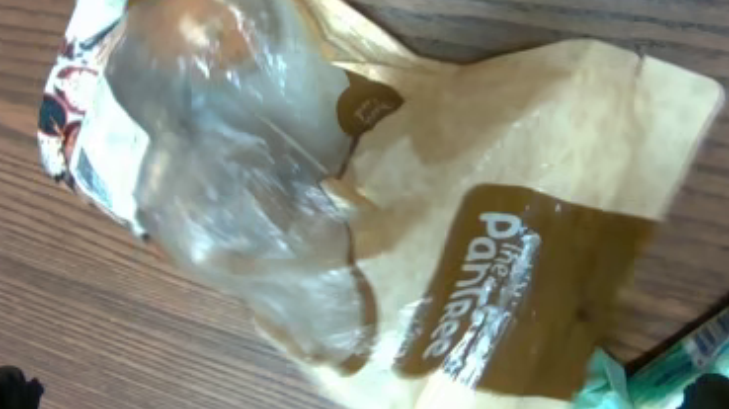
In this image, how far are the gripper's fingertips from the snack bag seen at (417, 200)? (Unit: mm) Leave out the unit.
89

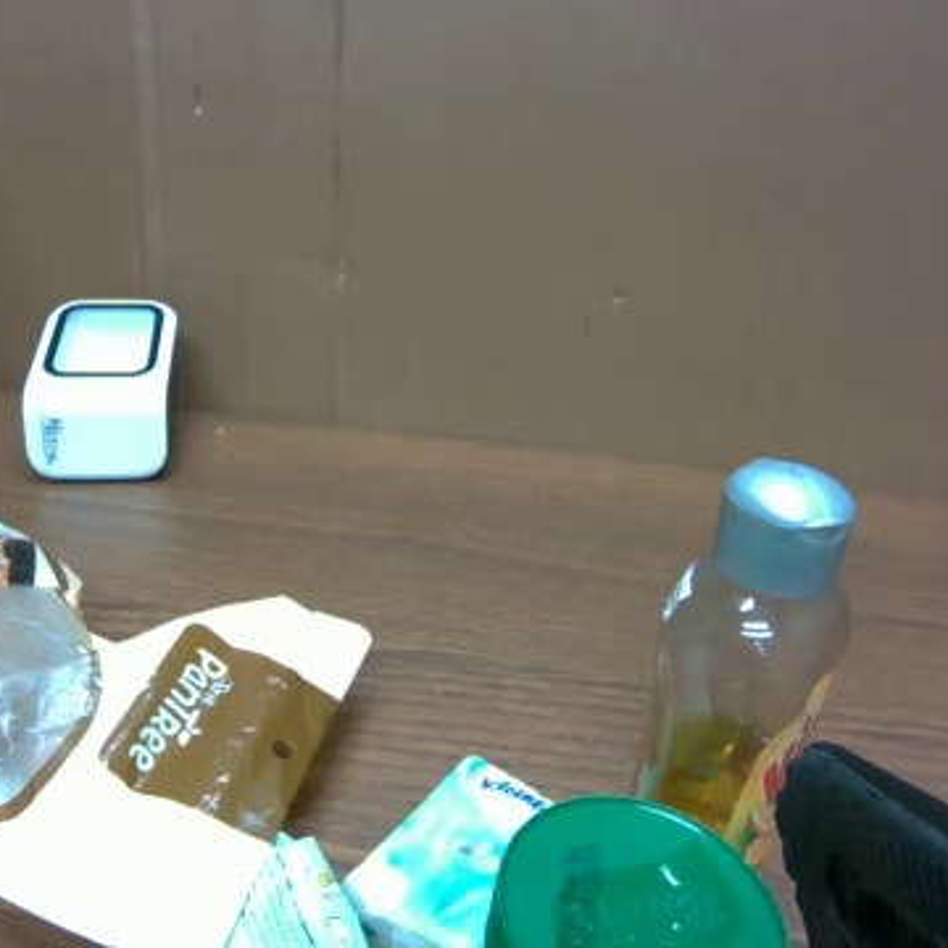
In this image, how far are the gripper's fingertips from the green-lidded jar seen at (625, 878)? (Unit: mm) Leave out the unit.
138

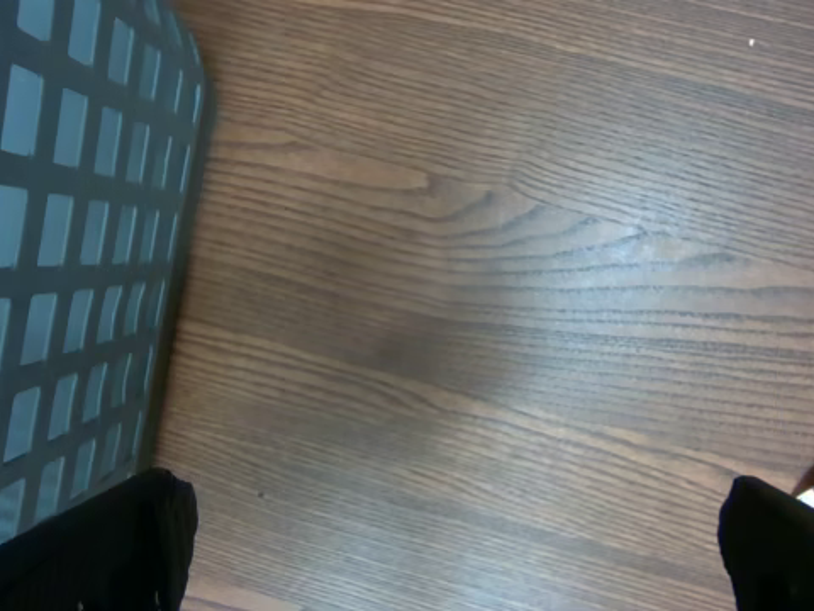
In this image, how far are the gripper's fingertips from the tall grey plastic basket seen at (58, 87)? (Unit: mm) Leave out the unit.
197

